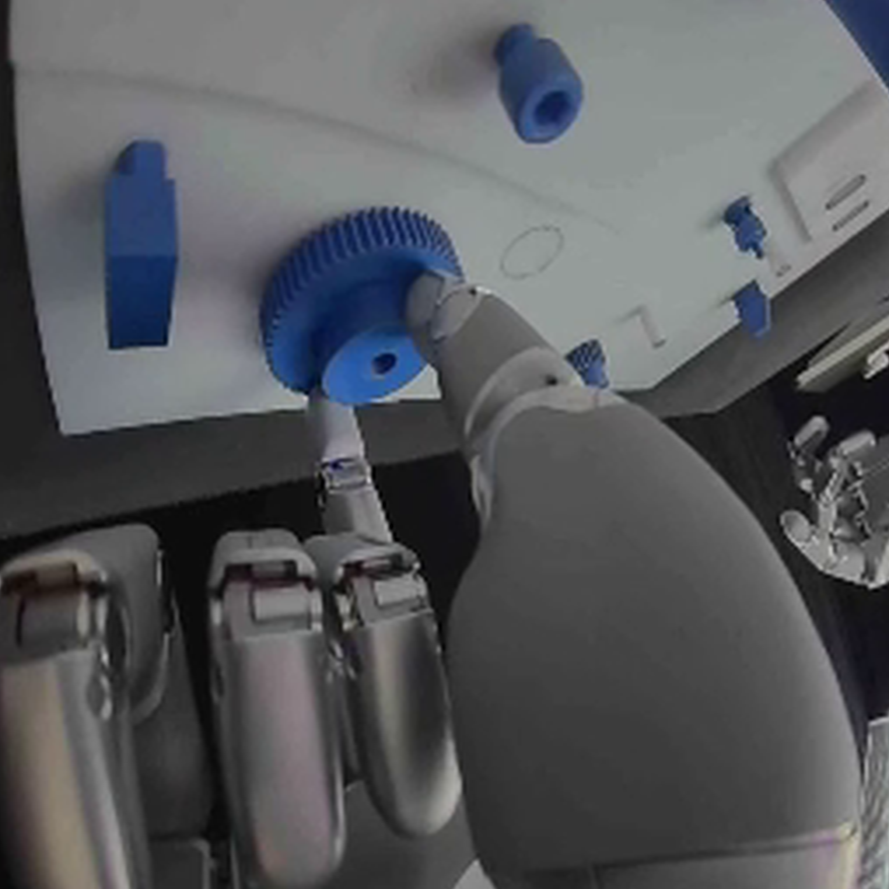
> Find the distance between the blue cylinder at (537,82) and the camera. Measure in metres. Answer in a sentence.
Along the camera's viewing axis, the blue cylinder at (537,82) is 0.064 m out.
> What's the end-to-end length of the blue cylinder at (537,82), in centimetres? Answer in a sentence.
In the real world, the longest dimension of the blue cylinder at (537,82) is about 1.8 cm.
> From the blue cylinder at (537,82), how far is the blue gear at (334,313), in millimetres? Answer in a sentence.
The segment joining the blue cylinder at (537,82) and the blue gear at (334,313) has a length of 78 mm.
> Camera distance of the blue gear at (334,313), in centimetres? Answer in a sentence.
The depth of the blue gear at (334,313) is 12.3 cm.
